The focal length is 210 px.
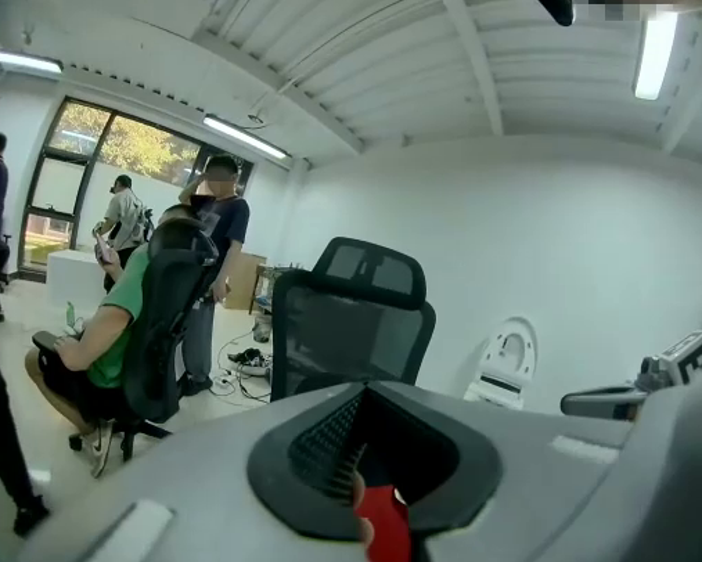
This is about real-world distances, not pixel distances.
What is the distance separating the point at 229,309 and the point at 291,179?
2410mm

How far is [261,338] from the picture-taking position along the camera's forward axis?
2226 mm

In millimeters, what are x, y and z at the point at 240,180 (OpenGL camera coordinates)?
(-1854, 1676, -3063)

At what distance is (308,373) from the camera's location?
0.533 meters

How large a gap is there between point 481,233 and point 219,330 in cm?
287.5

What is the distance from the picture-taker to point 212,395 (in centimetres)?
111.5

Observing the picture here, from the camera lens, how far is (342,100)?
182.0 centimetres

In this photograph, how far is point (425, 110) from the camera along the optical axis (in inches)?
66.23

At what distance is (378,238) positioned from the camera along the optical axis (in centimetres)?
222.0

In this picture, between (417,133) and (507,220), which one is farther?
(417,133)

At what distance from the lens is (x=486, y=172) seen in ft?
5.013

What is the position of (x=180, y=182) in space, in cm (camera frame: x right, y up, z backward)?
(-256.6, 148.8, -246.5)

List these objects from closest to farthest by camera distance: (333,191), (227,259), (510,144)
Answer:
1. (227,259)
2. (510,144)
3. (333,191)

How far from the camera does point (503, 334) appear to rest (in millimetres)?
1258

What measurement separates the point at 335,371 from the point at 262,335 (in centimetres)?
199.7

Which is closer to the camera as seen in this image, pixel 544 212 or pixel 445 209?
pixel 544 212

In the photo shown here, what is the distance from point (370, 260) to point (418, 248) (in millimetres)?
1456

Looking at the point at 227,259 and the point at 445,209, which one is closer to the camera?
the point at 227,259

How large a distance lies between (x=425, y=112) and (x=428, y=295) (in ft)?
6.124

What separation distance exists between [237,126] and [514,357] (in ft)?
11.598

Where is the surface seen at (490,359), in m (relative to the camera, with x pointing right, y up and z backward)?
(0.965, -0.544, -1.225)

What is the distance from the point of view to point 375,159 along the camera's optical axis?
240.4 cm

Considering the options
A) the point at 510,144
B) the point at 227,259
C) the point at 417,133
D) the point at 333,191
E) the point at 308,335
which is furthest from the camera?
the point at 333,191
